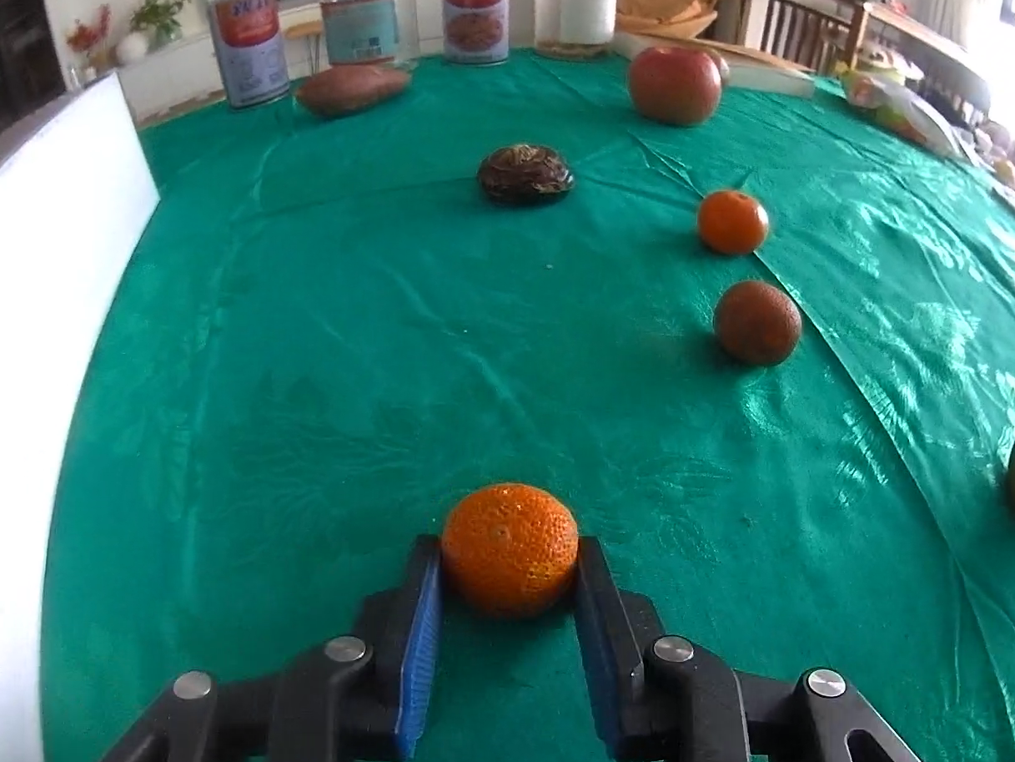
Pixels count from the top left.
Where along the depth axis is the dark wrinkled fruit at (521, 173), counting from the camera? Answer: The camera is 22.0cm from the dark wrinkled fruit at (521, 173).
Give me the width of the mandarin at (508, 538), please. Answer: Something like 3.0cm.
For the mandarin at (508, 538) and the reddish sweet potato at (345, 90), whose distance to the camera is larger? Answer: The farther one is the reddish sweet potato.
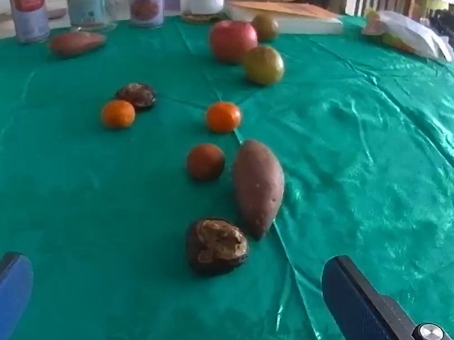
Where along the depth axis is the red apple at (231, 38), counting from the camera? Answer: The camera is 44.9cm from the red apple at (231, 38).
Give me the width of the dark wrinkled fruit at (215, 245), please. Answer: Something like 4.0cm.
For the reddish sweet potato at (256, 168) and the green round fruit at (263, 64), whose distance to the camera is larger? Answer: The farther one is the green round fruit.
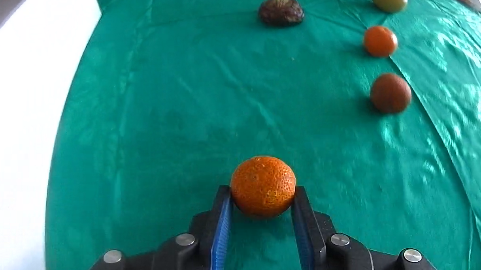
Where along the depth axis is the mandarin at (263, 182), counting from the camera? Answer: The camera is 10.6cm from the mandarin at (263, 182).
